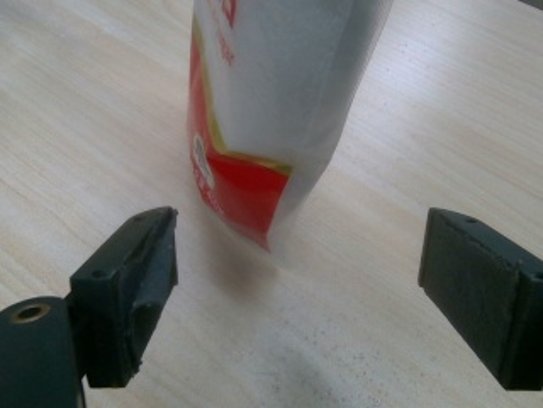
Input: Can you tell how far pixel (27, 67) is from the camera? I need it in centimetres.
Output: 21.3 cm
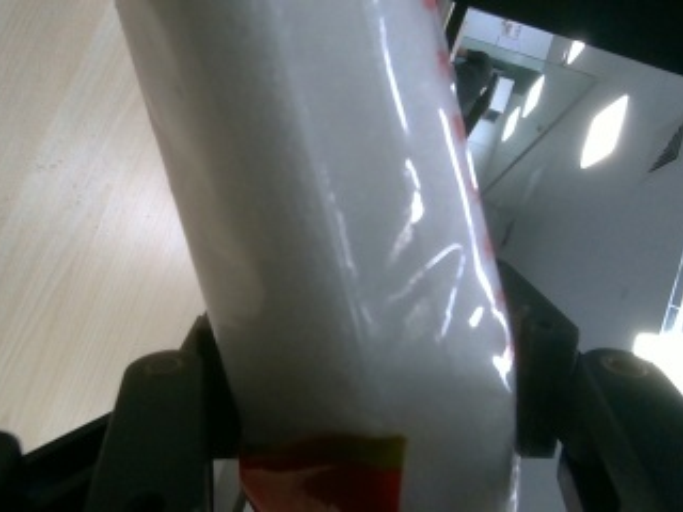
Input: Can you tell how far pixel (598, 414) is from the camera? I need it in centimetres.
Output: 6.6 cm
